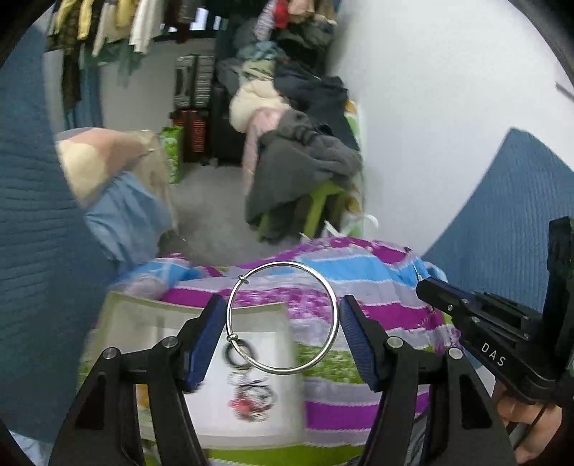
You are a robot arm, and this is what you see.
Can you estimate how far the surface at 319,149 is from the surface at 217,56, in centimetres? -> 143.1
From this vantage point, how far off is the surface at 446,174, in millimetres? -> 477
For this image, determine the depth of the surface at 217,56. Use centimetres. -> 124.5
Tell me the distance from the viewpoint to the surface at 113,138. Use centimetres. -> 32.8
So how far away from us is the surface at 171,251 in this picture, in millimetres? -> 942
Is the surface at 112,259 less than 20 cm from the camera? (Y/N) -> N
